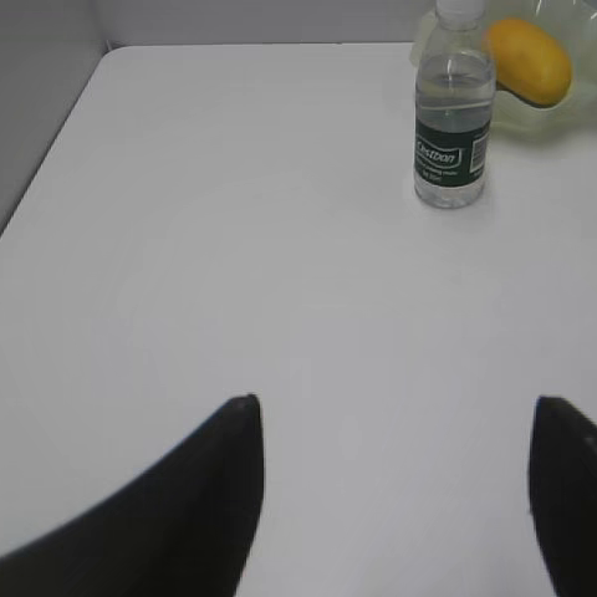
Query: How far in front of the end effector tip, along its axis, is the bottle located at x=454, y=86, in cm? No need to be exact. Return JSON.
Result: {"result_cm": 35}
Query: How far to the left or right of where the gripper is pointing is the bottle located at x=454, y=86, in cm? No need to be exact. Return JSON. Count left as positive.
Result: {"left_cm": -5}
